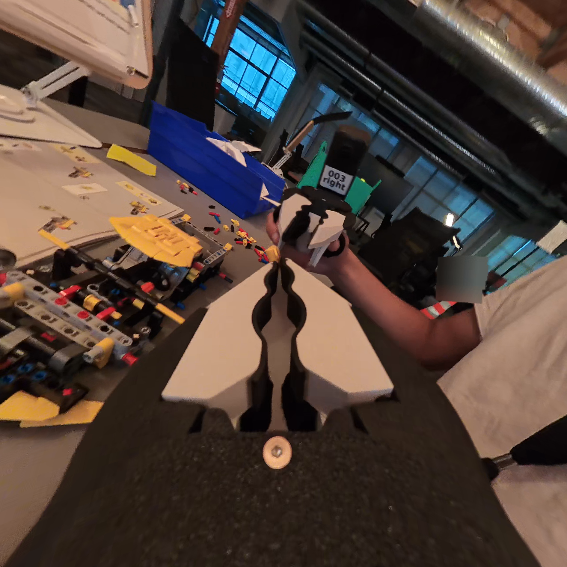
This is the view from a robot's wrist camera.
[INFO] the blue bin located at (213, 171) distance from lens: 52.4 cm
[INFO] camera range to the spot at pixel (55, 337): 15.2 cm
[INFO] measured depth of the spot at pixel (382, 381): 6.8 cm
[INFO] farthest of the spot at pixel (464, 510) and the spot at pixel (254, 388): The spot at pixel (254, 388)
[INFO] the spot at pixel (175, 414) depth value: 6.0 cm
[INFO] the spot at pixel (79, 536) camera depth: 3.9 cm
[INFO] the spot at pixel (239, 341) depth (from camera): 8.0 cm
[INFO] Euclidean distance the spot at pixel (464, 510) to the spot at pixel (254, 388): 4.9 cm
